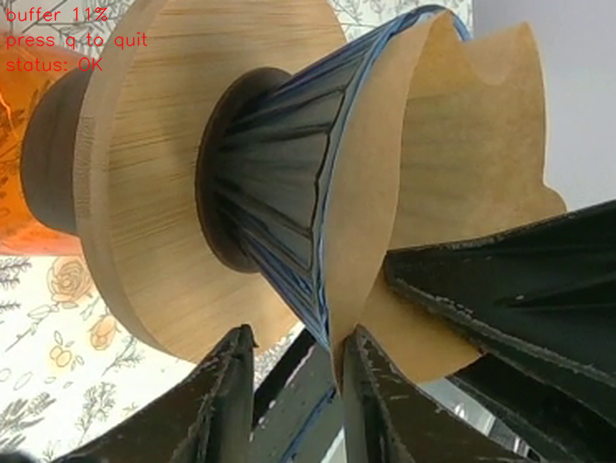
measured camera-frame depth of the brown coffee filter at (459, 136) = 20 cm.
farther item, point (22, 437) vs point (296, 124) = Point (22, 437).
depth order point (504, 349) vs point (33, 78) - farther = Point (33, 78).
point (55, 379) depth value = 32 cm.
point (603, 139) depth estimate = 79 cm.
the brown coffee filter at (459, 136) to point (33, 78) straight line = 15 cm.
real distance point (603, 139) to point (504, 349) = 71 cm.
